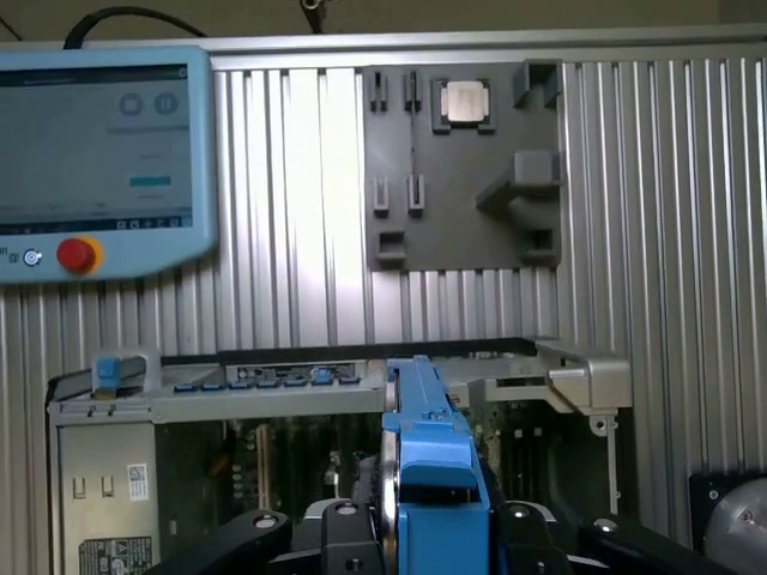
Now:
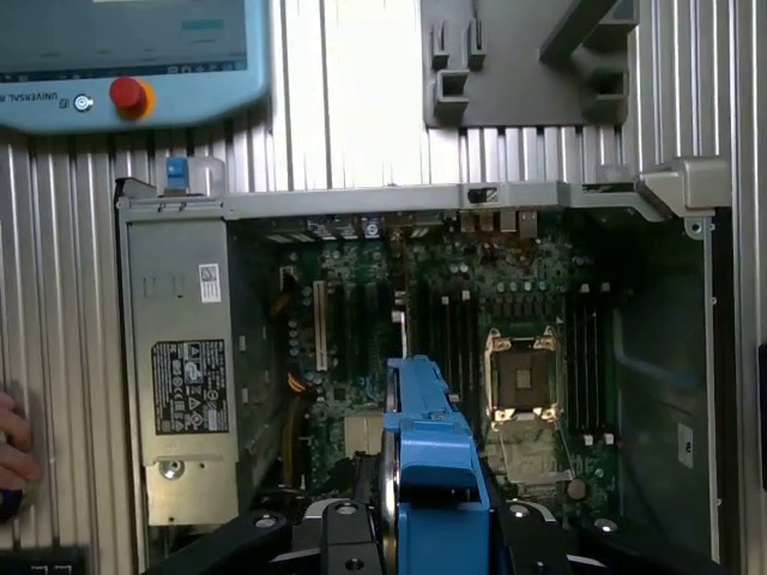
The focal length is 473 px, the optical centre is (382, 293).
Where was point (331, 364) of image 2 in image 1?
[275, 505]
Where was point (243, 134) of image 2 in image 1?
[192, 277]
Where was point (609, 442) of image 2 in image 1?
out of view
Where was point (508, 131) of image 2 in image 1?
[448, 273]
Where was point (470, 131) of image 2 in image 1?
[411, 273]
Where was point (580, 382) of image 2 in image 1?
hidden
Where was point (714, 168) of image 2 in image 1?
[617, 369]
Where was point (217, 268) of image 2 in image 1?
[145, 468]
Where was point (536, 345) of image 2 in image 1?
hidden
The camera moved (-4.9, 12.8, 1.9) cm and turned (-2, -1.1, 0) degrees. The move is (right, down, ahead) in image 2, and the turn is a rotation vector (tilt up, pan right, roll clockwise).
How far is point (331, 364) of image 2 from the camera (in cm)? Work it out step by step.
Match in image 1: (275, 505)
Lens distortion: small
With the camera's turn undone = (275, 505) rotated by (2, 1.1, 0) degrees = (286, 485)
Shift in y = 485 − 364 = 121 px
Pixels from centre = 485 − 293 = 192 px
Depth = (focal length × move down − pixels from centre × move ahead) ÷ shift = (473 × 12.8 − 192 × 1.9) ÷ 121 = (6054.4 − 364.8) ÷ 121 = 5689.6 ÷ 121 = 47.0 cm
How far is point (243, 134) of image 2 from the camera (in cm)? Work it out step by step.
Match in image 1: (192, 277)
Lens distortion: small
With the camera's turn undone = (192, 277) rotated by (2, 1.1, 0) degrees = (202, 261)
Shift in y = 261 − 134 = 127 px
Pixels from centre = 261 − 293 = -32 px
Depth = (focal length × move down − pixels from centre × move ahead) ÷ shift = (473 × 12.8 − (-32) × 1.9) ÷ 127 = (6054.4 − (-60.8)) ÷ 127 = 6115.2 ÷ 127 = 48.2 cm
